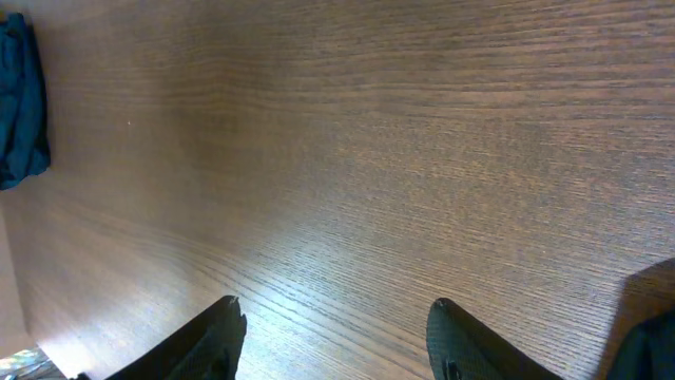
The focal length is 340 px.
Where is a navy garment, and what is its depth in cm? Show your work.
Location: (24, 148)
Opposite edges: (25, 23), (25, 176)
Span in the image = 176 − 23 = 153 px
Real span ≈ 22.5 cm
Distance = focal length × real span ÷ span in the image = 340 × 22.5 ÷ 153 = 50.0 cm
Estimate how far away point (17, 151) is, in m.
0.50
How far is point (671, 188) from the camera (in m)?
0.14
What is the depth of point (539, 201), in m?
0.17
